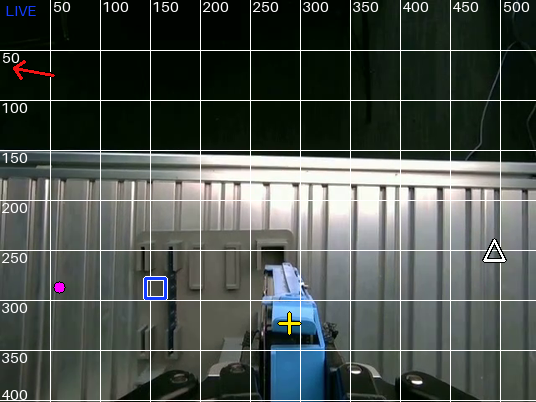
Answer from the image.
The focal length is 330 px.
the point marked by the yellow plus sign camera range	0.130m.
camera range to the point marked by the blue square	0.435m.
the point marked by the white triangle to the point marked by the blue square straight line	0.463m.
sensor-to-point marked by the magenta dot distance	0.444m.
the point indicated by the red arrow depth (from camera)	1.269m.
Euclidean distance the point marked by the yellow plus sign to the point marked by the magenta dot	0.433m.
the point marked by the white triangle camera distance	0.450m.
